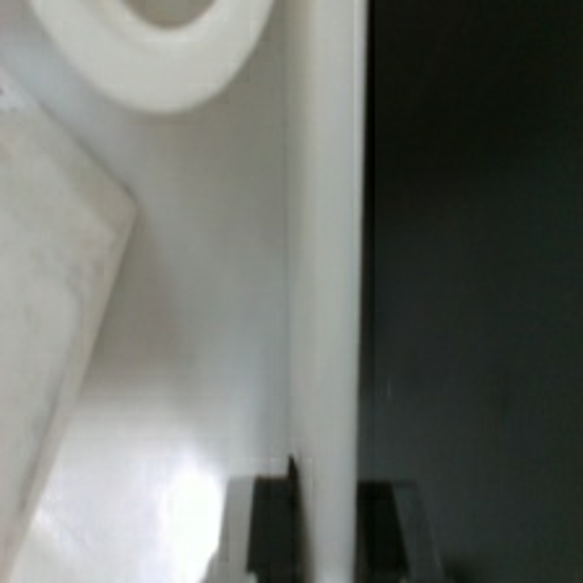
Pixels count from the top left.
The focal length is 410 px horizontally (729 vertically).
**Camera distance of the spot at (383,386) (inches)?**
4.0 inches

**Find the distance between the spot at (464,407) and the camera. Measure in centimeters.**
10.8 centimeters

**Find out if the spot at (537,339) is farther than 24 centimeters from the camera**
Nope

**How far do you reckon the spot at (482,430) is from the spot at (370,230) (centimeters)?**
4.6 centimeters

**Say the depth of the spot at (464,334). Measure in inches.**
4.1 inches

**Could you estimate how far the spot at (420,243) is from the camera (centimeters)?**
9.7 centimeters

